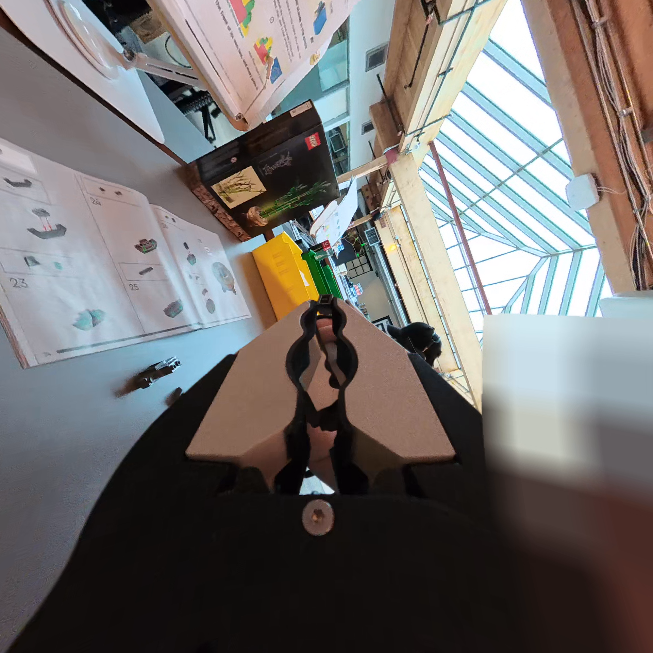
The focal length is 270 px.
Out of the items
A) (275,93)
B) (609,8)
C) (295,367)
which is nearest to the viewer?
(295,367)

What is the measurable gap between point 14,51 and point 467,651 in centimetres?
46.9

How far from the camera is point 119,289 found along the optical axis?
0.26 meters

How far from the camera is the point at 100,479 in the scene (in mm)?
189

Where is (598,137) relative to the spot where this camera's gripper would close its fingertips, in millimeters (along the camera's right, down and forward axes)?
(1960, -1347, 1821)

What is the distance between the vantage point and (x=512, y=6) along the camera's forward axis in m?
3.59

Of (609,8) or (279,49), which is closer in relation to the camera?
(279,49)

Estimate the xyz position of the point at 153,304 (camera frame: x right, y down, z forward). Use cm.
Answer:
(-18.4, -2.3, 29.2)

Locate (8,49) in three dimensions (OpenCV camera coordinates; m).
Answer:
(-0.282, -0.245, 0.243)

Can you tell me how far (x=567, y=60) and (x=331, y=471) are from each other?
312.3 cm

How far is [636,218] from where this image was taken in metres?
2.00

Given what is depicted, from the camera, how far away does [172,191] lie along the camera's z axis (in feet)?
1.43

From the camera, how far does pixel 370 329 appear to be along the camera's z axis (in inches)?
4.25

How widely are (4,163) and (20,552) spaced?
258 mm

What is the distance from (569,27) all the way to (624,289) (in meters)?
1.93

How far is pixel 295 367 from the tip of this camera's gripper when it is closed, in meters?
0.07

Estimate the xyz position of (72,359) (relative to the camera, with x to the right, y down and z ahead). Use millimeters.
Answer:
(-184, 24, 199)

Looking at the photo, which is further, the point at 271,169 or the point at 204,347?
the point at 271,169

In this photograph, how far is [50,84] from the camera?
27.4 centimetres

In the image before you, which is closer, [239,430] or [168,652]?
[168,652]

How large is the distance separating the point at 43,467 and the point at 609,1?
359.9 cm

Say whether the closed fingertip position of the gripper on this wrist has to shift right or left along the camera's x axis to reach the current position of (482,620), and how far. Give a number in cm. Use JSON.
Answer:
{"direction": "right", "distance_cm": 2.3}

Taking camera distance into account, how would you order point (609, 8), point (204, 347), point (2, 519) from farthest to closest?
point (609, 8) > point (204, 347) > point (2, 519)

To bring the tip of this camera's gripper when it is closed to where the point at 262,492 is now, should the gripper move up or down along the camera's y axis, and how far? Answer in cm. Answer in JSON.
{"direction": "down", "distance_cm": 4.9}

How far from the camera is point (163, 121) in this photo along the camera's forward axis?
49.8 cm

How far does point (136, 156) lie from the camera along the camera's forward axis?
373mm

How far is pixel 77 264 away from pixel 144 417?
141 mm
